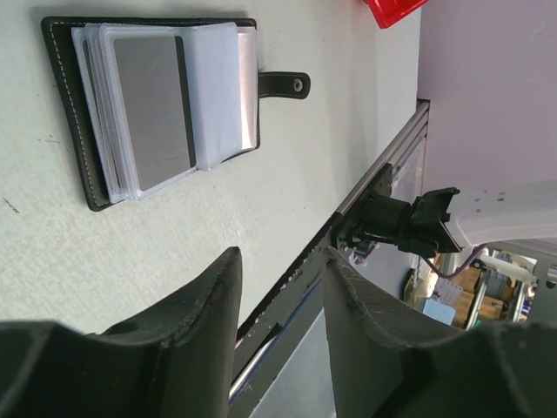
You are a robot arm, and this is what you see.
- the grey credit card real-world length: 0.09m
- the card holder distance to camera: 0.32m
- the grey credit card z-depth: 0.22m
